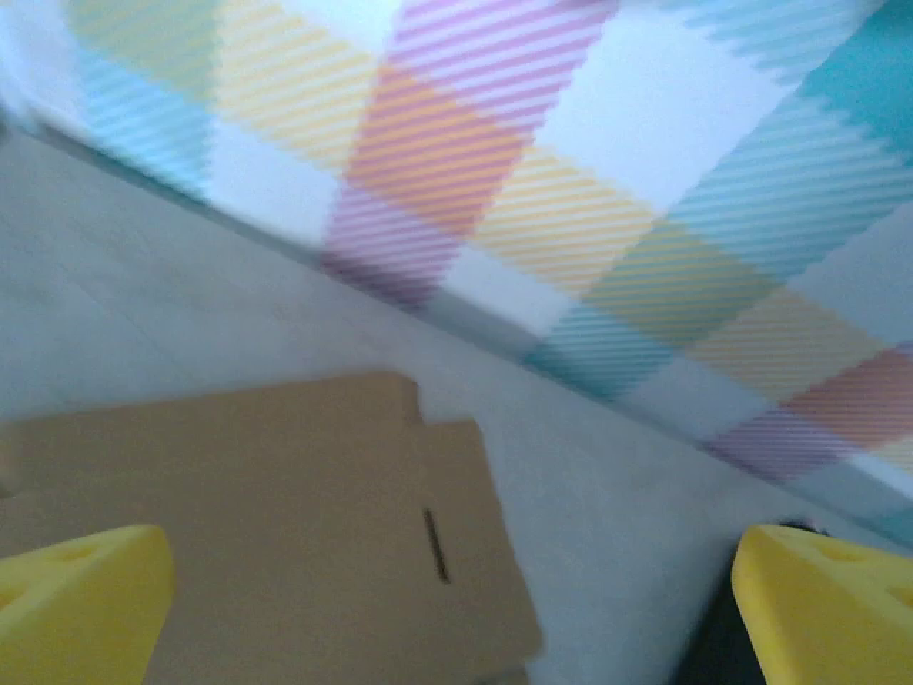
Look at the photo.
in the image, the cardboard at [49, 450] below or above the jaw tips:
above
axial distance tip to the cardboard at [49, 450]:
6 inches
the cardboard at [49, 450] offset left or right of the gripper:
left by 8 inches
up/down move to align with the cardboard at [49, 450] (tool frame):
down by 4 inches
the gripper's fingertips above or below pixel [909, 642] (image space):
above
